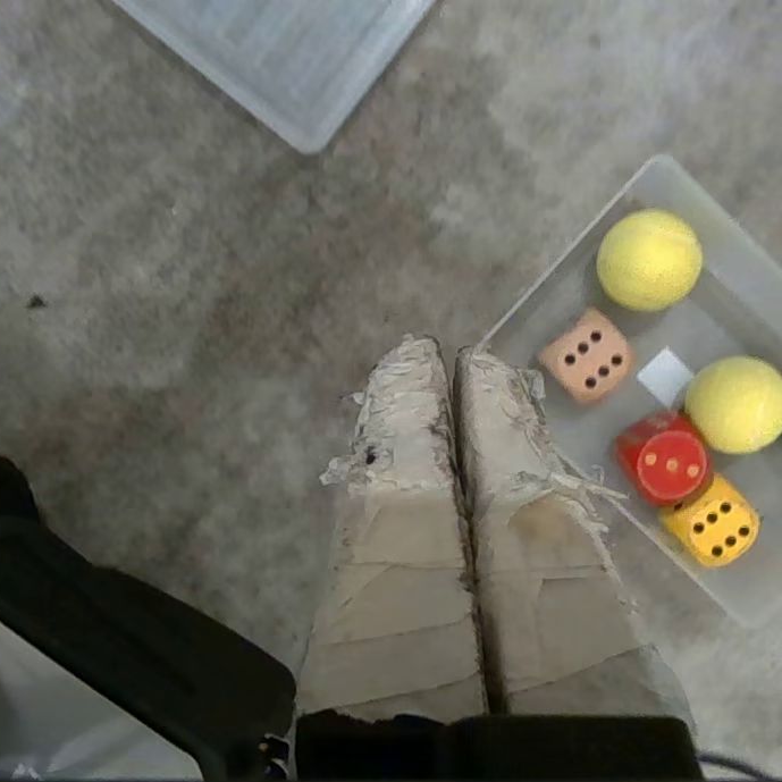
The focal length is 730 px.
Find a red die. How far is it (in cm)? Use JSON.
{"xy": [662, 457], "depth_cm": 47.4}
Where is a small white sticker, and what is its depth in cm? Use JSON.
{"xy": [662, 376], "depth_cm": 51.3}
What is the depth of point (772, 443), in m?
0.516
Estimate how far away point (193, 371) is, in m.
0.533
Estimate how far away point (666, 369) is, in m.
0.512
